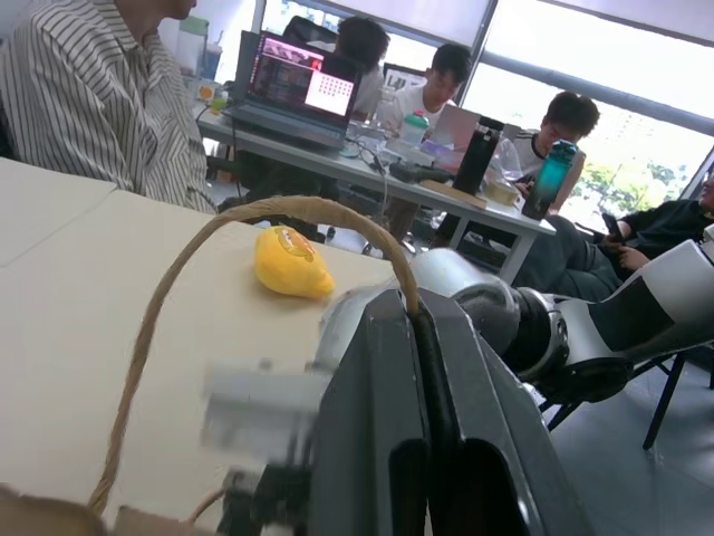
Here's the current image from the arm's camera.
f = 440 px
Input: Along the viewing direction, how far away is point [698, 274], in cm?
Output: Looks like 29.2 centimeters.
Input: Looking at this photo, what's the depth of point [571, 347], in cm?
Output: Depth: 31.1 centimeters.
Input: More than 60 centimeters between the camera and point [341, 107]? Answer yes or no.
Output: yes
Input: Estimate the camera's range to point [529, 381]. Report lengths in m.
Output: That's 0.312 meters.
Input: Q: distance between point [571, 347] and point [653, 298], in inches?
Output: About 2.6 inches apart.
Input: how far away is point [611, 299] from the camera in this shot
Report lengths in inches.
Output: I'd say 13.1 inches.
